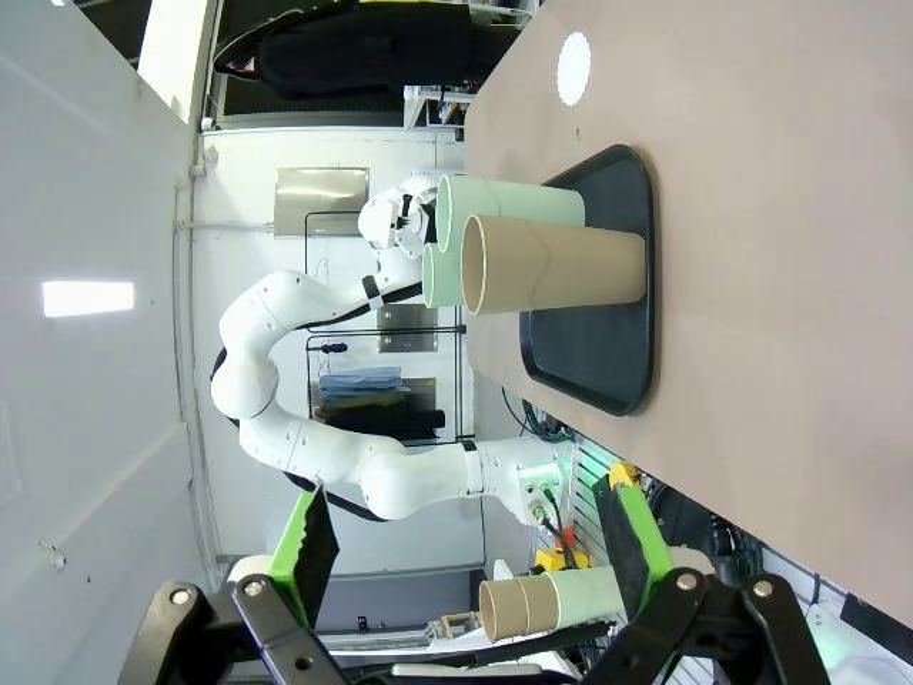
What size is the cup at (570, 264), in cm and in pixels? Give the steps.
Physical size ~ 16.8 cm
Opposite edges: (461, 264), (645, 264)
Apparent size = 645 - 461 = 184 px
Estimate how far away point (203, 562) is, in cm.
406.1
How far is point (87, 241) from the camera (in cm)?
229.6
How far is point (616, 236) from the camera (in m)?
0.443
